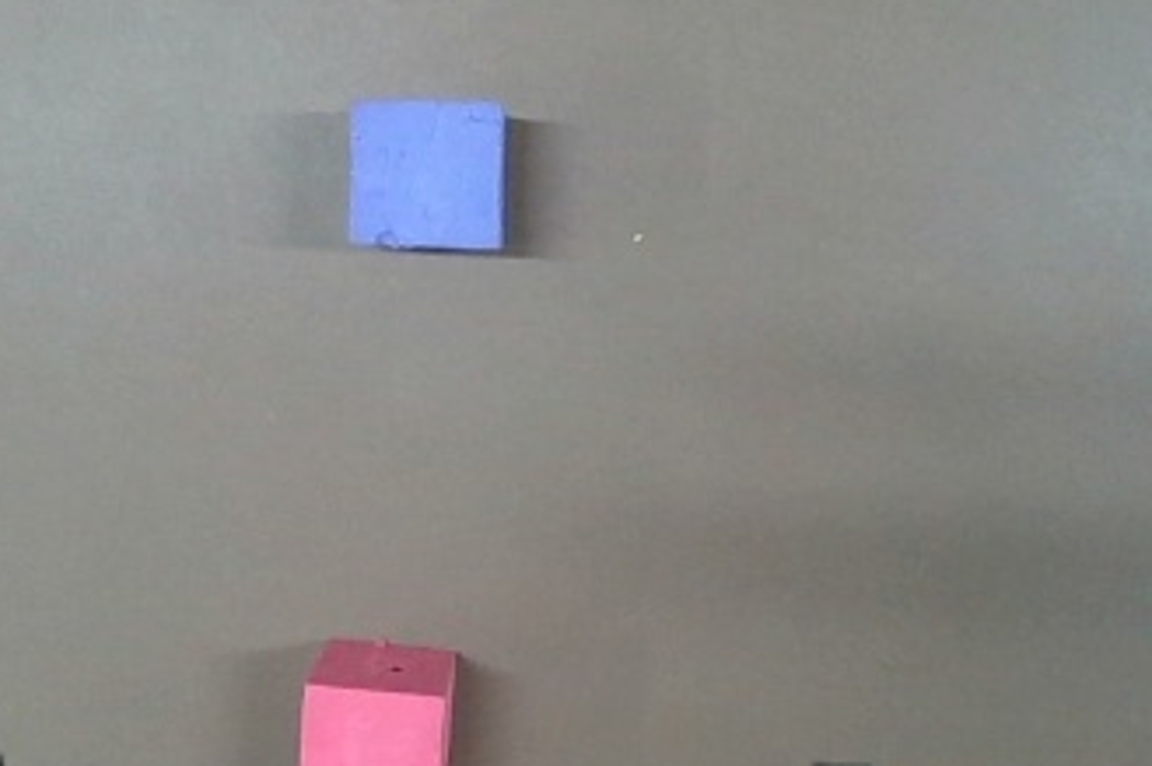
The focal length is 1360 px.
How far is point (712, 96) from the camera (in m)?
0.596
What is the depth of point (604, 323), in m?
0.606
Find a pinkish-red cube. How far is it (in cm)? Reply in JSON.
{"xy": [376, 736], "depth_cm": 56.6}
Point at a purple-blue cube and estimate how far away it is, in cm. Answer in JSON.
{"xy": [428, 176], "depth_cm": 54.5}
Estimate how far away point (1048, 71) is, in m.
0.590
